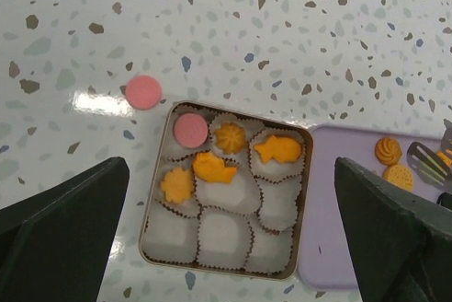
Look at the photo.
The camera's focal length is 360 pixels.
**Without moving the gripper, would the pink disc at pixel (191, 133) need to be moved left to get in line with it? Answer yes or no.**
no

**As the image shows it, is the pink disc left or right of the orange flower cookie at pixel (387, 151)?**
left

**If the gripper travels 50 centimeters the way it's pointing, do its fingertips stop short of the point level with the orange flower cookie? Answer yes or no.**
no

